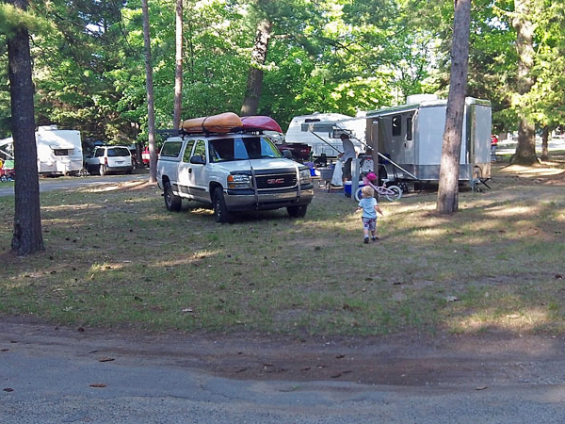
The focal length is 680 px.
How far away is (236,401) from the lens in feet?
16.7

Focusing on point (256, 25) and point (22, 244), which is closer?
point (22, 244)

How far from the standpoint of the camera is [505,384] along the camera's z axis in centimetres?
528

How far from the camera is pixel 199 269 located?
973cm

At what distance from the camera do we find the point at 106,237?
42.6ft

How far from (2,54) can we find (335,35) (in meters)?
26.6

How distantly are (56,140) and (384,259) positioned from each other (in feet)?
103

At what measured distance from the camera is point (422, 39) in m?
43.8

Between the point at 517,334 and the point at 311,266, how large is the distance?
12.4 feet

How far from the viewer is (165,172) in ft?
58.0

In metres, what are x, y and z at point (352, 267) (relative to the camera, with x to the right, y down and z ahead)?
(0.99, 0.78, 9.59)

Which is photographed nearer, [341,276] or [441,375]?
[441,375]

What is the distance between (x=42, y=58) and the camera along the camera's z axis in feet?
51.6

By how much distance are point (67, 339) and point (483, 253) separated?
627 cm

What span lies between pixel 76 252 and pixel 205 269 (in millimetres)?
2815

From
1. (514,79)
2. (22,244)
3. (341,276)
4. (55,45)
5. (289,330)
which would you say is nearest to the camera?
(289,330)

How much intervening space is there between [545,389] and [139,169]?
41145mm

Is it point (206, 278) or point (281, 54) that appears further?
point (281, 54)

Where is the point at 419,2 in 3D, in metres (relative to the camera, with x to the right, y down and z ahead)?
(6.07, -9.28, 29.98)

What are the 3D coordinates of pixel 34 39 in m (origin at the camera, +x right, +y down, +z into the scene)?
(-4.36, -3.04, 11.89)

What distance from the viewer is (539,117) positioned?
23875 millimetres

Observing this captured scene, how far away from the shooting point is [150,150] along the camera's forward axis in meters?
26.9

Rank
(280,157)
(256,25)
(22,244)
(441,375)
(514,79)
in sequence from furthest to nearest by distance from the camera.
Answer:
1. (514,79)
2. (256,25)
3. (280,157)
4. (22,244)
5. (441,375)
